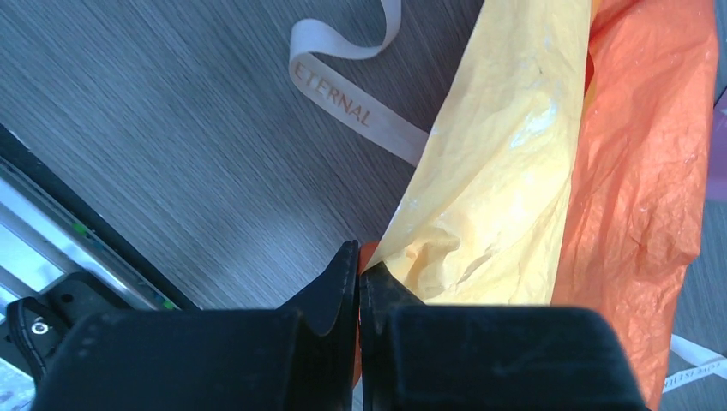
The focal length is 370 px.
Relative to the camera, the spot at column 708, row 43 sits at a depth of 25.4cm.
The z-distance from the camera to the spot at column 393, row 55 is 24.4cm.
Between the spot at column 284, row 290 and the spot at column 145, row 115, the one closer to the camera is the spot at column 145, row 115.
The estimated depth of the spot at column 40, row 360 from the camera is 23.4cm.
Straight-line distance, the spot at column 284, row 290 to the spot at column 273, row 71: 15.3cm.
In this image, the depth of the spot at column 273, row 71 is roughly 22.8cm.
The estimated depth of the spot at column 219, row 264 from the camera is 25.5cm.
